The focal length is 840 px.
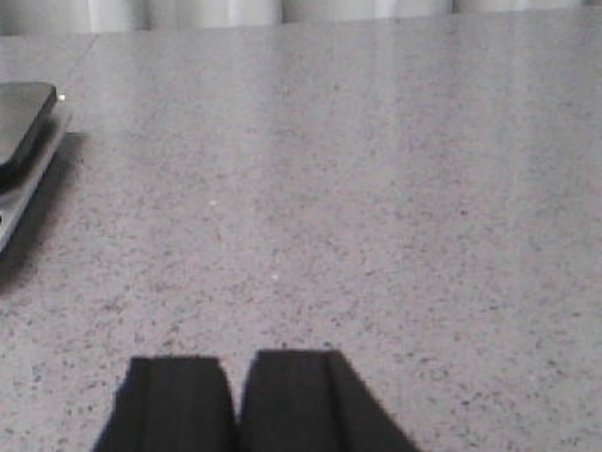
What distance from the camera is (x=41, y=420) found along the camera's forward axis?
264 mm

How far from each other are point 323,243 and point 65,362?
5.09 inches

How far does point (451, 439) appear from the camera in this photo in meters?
0.26

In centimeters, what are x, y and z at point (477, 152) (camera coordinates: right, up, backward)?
(9.6, 4.1, -47.0)

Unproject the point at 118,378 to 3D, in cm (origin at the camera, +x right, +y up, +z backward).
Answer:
(-6.2, -5.2, -28.3)

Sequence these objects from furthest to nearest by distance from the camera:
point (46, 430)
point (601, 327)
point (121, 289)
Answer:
point (121, 289) → point (601, 327) → point (46, 430)

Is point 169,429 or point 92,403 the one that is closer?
point 169,429

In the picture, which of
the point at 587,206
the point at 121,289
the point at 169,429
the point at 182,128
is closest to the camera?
the point at 169,429

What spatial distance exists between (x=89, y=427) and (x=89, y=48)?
515 millimetres

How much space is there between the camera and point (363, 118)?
525 millimetres

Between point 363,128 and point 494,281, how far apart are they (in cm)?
18.9

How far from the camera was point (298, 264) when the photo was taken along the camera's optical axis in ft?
1.17

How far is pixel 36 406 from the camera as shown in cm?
27.0

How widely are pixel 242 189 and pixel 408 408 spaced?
185 mm

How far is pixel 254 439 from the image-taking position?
93mm

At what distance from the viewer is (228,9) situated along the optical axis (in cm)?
77.1

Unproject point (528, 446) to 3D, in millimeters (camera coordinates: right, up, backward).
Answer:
(65, -64, -256)

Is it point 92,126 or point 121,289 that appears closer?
point 121,289

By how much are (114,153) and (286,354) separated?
38.5cm

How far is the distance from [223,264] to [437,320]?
0.09 meters

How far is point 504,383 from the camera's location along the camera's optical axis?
0.28 m

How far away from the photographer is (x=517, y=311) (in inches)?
12.69

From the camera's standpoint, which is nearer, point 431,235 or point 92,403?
point 92,403
